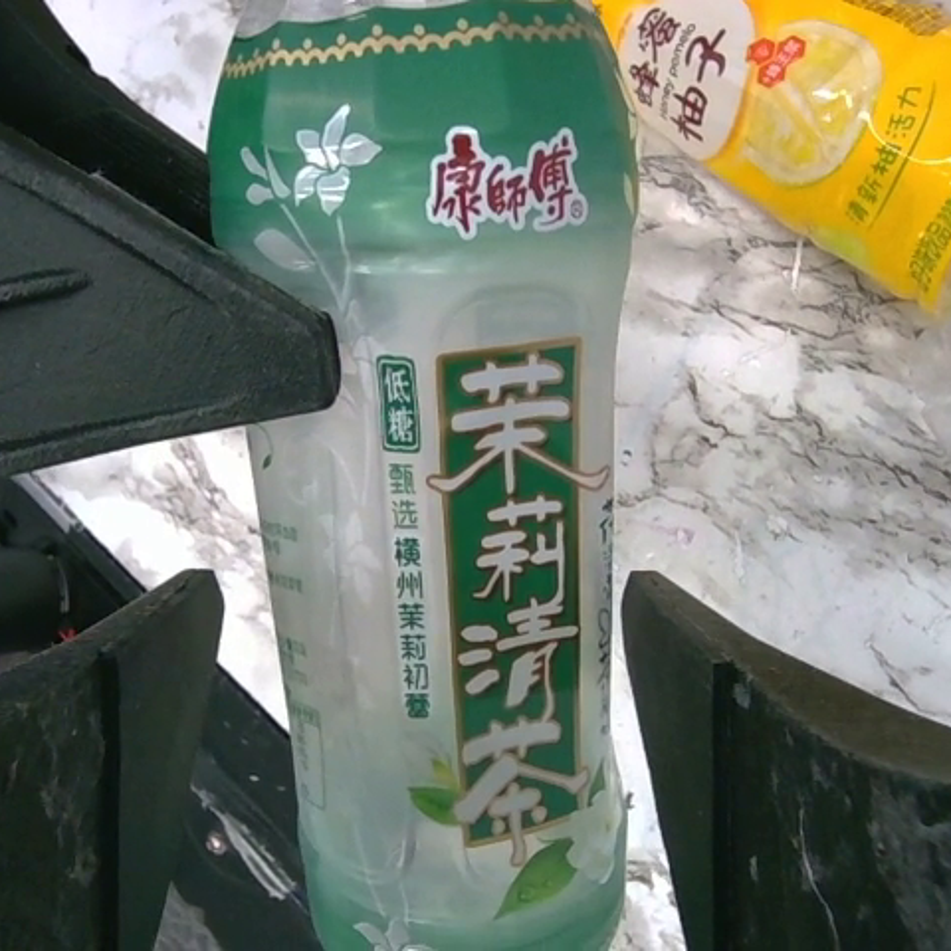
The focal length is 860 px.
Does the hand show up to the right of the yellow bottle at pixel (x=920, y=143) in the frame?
nope
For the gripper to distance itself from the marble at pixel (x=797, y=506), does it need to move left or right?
left
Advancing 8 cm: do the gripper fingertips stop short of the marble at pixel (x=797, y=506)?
yep
